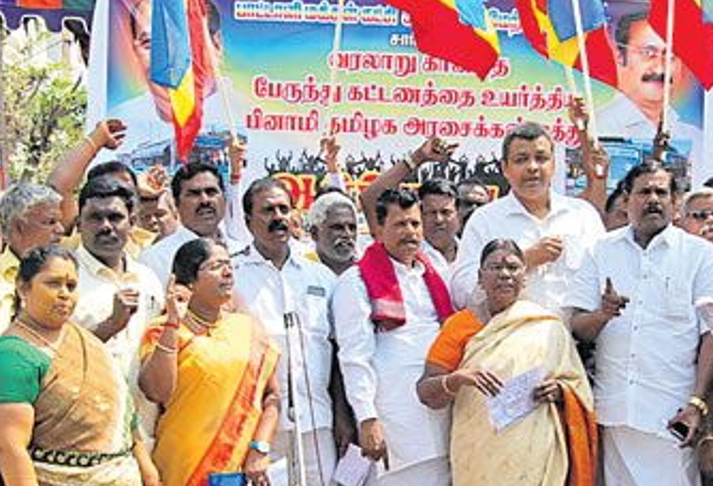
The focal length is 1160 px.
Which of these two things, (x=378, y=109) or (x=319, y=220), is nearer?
(x=319, y=220)

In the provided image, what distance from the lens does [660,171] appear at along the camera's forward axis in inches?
195

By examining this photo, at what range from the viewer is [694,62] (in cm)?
633

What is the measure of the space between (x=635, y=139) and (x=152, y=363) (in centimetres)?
617

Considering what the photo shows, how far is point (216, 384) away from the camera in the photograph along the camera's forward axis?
437cm

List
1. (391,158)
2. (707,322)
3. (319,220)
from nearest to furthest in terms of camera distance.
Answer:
(707,322) < (319,220) < (391,158)

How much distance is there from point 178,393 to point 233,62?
5.11m

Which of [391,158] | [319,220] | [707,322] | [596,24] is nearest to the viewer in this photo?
[707,322]

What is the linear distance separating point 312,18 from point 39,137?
24.3 meters

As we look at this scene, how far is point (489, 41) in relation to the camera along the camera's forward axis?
6.30 metres

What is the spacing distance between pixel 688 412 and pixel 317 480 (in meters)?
1.63

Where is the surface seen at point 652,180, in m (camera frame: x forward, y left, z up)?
(4.92, -1.26, 0.27)

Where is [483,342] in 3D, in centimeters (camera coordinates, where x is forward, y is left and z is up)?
(471, -52, -41)

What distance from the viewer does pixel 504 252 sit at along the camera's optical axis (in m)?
4.75

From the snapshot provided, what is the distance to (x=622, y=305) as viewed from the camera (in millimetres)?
4755

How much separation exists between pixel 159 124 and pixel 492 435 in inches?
188

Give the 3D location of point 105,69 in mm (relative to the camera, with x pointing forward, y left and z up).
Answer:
(8477, 1767, 1213)

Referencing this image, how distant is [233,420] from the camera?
437 centimetres

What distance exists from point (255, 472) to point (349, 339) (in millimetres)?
844

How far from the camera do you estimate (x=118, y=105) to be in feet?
28.0

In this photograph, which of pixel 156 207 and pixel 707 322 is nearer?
pixel 707 322

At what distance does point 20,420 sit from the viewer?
12.0 feet

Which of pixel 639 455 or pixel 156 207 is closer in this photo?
pixel 639 455
